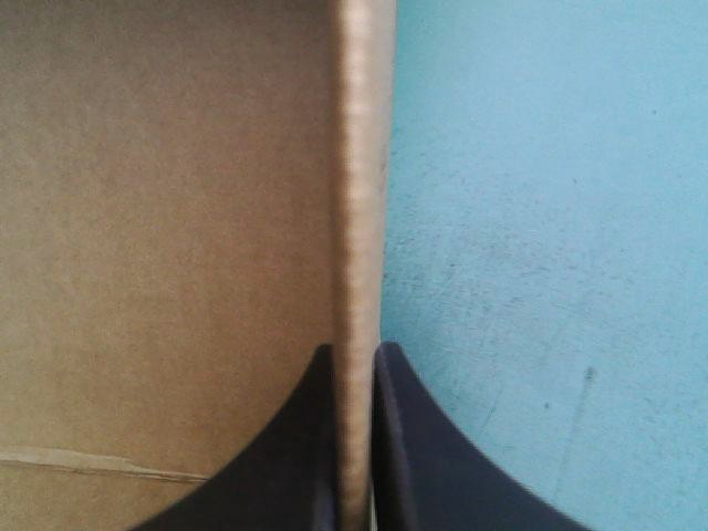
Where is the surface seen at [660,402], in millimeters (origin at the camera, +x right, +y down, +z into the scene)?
(209, 110, 373)

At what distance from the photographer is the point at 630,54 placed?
45.5 cm

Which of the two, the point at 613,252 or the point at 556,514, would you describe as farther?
the point at 613,252

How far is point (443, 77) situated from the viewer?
0.467 m

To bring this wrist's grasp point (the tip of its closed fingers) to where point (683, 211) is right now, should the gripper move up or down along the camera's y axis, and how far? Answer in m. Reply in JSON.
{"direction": "up", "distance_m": 0.053}

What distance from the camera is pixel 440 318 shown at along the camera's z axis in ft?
1.333

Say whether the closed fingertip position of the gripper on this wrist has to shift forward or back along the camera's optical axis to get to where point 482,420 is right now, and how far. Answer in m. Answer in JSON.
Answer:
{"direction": "forward", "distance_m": 0.260}

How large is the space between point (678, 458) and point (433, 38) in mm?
370

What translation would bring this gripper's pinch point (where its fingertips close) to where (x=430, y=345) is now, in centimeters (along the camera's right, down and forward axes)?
(5.6, 4.6, 27.9)

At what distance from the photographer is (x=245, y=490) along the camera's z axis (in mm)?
67

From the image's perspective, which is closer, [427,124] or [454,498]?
[454,498]

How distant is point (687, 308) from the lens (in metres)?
0.390

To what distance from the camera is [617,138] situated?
1.423 feet

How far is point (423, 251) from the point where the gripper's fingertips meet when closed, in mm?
306

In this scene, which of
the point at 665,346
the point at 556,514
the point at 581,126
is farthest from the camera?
the point at 581,126

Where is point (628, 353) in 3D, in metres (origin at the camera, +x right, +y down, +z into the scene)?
(0.193, 0.079, 0.385)

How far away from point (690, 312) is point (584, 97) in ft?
0.602

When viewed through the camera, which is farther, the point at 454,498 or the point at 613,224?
the point at 613,224

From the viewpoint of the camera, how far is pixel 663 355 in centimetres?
38.2

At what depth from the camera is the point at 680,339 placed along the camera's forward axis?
0.384 m

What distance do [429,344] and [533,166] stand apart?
0.164 meters

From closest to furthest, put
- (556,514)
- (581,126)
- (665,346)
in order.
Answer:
(556,514) < (665,346) < (581,126)

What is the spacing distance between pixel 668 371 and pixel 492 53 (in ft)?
0.926

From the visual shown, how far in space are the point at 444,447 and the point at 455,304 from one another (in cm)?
33.5

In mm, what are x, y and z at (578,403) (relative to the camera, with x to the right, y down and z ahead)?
(155, 113, 379)

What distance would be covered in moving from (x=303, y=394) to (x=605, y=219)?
1.243 feet

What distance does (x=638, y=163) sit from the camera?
42.6 cm
